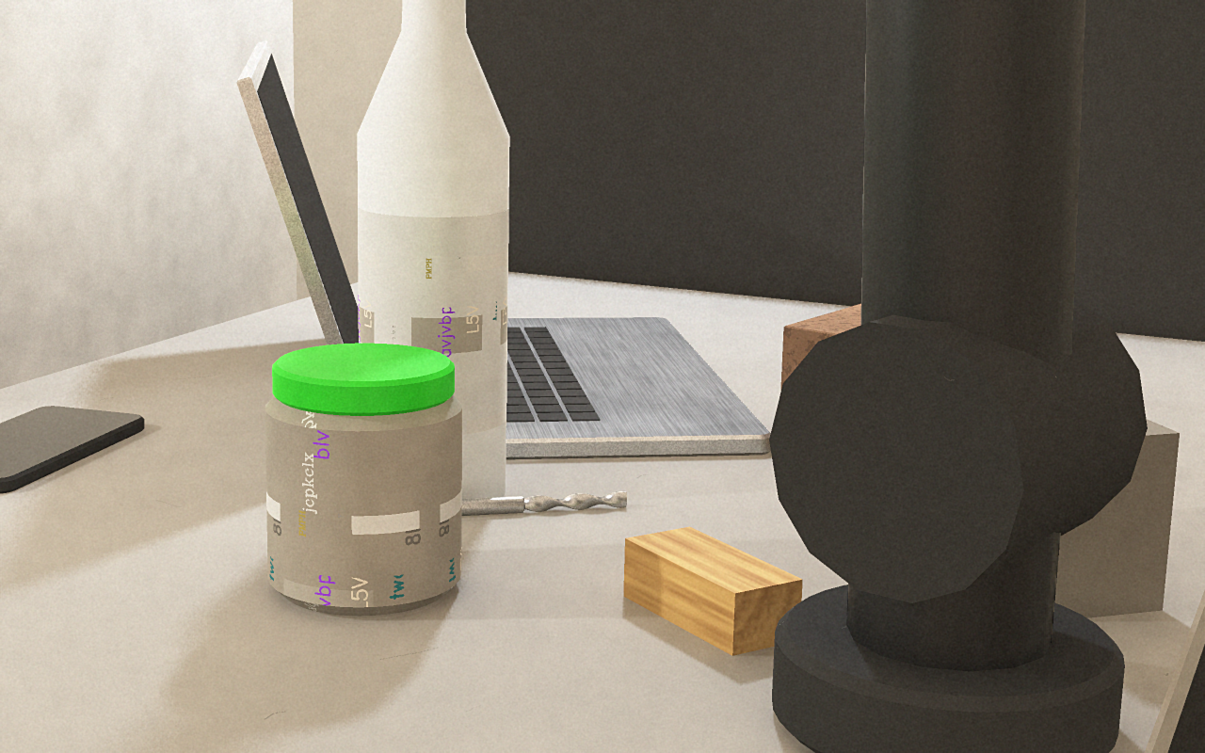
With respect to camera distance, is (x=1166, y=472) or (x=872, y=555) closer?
(x=872, y=555)

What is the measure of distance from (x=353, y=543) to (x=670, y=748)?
0.181 metres

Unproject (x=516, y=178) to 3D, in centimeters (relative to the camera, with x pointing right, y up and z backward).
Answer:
(-7.4, 17.0, -160.2)

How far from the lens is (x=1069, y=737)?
645 millimetres

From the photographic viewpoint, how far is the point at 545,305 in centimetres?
147.8

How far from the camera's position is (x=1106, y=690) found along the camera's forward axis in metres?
0.655

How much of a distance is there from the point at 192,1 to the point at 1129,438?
1.070 metres

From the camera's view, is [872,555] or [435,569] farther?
[435,569]

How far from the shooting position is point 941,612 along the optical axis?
0.654m

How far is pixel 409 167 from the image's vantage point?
90.0cm

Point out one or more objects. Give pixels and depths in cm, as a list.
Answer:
- laptop [551,360]: 122.5 cm

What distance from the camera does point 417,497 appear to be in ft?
2.581

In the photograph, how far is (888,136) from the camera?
635 mm

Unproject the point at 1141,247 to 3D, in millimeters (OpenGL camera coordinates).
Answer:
(406, 97, -1404)

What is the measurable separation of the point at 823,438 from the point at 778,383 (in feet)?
1.919

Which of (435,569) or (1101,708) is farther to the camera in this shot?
(435,569)

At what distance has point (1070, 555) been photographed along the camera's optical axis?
2.634ft

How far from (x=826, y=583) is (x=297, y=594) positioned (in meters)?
0.239
